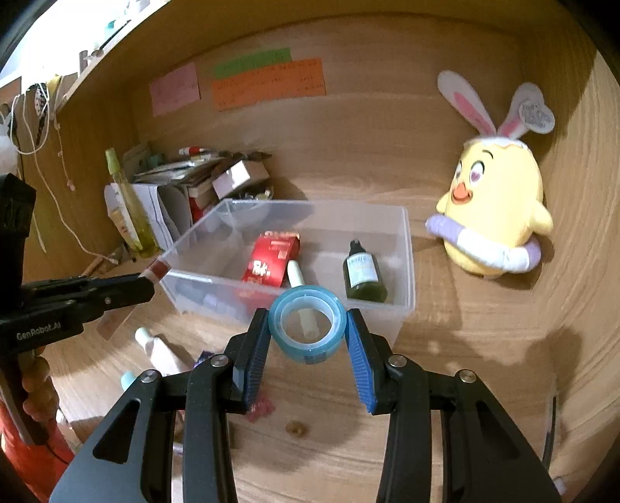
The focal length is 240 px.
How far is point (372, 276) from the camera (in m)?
0.228
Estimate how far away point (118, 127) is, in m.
0.368
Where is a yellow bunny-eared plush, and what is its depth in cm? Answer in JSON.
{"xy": [492, 217], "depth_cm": 19.0}
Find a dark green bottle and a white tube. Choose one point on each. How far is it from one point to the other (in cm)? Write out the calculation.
Dark green bottle: pixel (362, 273), depth ≈ 23.3 cm
White tube: pixel (297, 273), depth ≈ 28.1 cm
Gap in the image plane ≈ 6.7 cm
Depth gap = 28.1 − 23.3 = 4.8 cm
Straight-line distance = √(gap in the image plane² + depth gap²) = √(6.7² + 4.8²) = 8.2 cm
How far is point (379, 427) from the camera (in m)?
0.149
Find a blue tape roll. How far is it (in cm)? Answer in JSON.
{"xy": [308, 329], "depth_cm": 21.8}
